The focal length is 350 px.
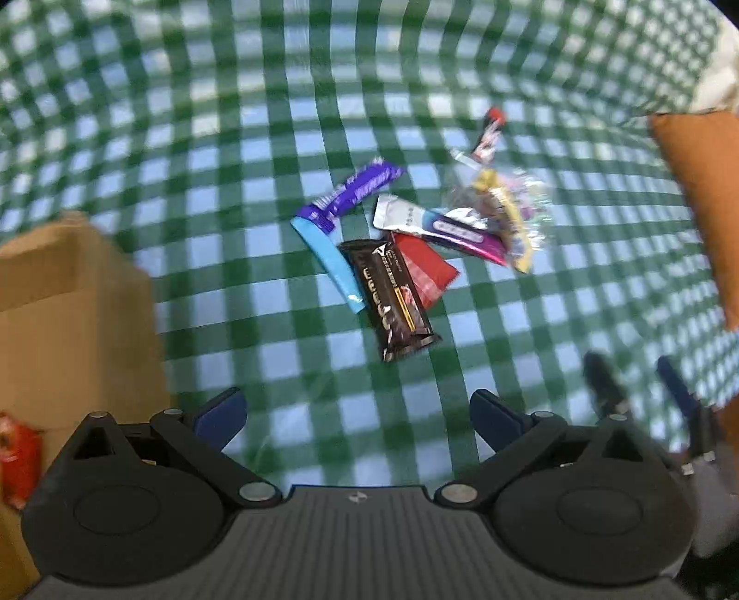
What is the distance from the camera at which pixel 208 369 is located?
0.28 m

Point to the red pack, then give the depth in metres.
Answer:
(427, 270), 0.328 metres

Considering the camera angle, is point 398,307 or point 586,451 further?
point 398,307

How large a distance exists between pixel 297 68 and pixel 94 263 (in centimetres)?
33.7

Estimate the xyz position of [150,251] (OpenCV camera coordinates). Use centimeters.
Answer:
(-21.3, -5.8, 29.8)

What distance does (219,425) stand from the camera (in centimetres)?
10.7

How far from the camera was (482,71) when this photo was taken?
1.283 ft

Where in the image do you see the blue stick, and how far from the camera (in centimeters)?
(332, 263), 31.4 centimeters

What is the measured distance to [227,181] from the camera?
32.6 cm

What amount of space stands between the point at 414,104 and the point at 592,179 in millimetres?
294

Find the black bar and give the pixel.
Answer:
(392, 301)

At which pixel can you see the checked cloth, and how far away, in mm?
(232,138), 340 mm

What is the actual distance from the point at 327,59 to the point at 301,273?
11.03 inches

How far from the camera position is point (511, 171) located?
382mm

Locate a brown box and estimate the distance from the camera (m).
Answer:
(68, 301), 0.223 m

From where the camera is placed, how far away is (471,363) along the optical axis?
31.5 centimetres

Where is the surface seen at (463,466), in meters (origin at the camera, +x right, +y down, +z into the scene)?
(0.096, 0.146, 0.285)

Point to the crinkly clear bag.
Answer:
[504,203]

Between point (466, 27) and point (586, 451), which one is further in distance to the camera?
point (466, 27)

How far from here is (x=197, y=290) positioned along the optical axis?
0.974 feet

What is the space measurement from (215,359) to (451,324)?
0.22 meters

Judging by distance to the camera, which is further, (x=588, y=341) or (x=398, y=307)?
(x=588, y=341)

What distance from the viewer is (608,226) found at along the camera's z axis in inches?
15.41
